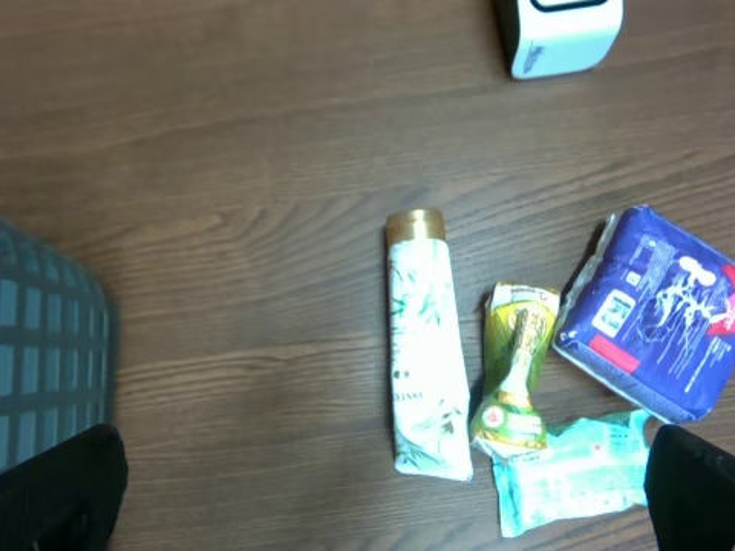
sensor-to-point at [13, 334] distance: 27.1 cm
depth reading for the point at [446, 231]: 41.1 cm
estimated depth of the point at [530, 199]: 44.7 cm
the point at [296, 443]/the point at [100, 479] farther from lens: the point at [296, 443]
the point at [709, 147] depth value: 45.6 cm
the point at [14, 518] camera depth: 7.0 cm
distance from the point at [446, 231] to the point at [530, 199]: 9.6 cm
